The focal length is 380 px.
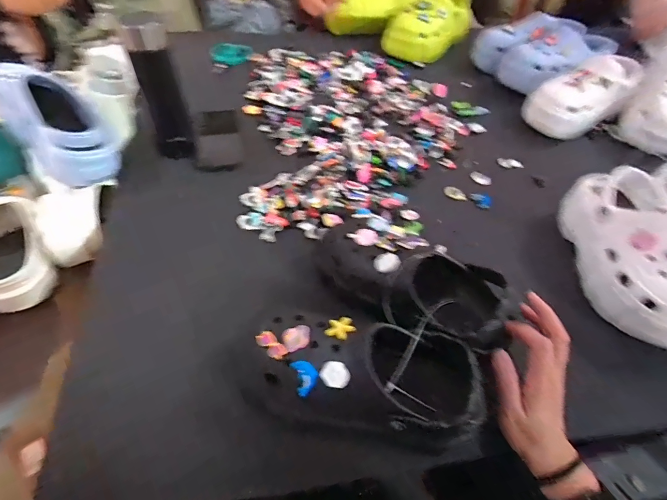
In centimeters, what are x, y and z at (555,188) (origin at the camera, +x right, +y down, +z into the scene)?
(36.0, -10.0, 62.0)

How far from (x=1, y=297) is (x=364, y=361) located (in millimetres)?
531

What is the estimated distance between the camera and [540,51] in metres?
0.79

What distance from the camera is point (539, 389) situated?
0.37 m

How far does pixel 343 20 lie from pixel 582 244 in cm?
74.7

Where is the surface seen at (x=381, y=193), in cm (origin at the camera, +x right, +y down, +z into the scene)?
(7.7, -9.2, 61.6)

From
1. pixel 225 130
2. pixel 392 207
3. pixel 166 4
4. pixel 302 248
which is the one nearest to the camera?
pixel 302 248

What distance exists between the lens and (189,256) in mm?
607

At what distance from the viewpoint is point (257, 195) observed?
0.59 metres

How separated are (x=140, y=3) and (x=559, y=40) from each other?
6.475 feet

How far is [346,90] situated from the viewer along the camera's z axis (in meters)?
0.78

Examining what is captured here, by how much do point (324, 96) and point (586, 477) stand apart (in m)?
0.71

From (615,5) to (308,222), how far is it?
1045 mm

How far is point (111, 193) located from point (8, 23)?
0.86 metres

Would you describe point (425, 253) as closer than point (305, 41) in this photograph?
Yes

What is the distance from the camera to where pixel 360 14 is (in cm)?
91.2

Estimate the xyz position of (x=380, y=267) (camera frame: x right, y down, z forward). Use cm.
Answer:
(5.2, 2.0, 42.0)

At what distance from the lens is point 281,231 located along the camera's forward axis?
55.4cm

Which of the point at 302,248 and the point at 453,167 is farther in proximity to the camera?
the point at 453,167

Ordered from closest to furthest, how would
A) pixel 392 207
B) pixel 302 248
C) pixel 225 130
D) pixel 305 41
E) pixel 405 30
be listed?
pixel 302 248 < pixel 392 207 < pixel 225 130 < pixel 405 30 < pixel 305 41

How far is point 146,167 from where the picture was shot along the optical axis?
0.65m

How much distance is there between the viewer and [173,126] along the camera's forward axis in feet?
2.01
